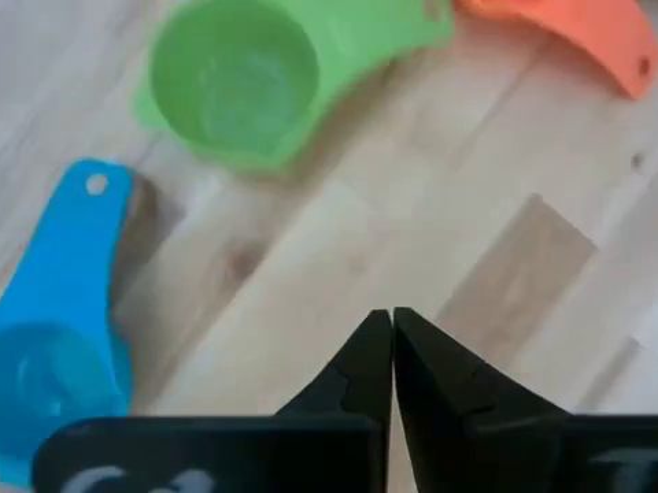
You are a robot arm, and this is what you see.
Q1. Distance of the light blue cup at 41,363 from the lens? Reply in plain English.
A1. 207mm.

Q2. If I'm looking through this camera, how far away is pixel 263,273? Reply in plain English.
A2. The camera is 222mm from pixel 263,273.

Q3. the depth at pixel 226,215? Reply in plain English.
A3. That's 221mm.

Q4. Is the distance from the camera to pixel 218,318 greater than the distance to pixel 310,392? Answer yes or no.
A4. Yes.

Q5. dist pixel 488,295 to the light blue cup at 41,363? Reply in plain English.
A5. About 216mm apart.

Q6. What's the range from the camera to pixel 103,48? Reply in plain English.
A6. Approximately 218mm.

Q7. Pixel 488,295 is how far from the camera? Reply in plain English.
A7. The depth is 224mm.

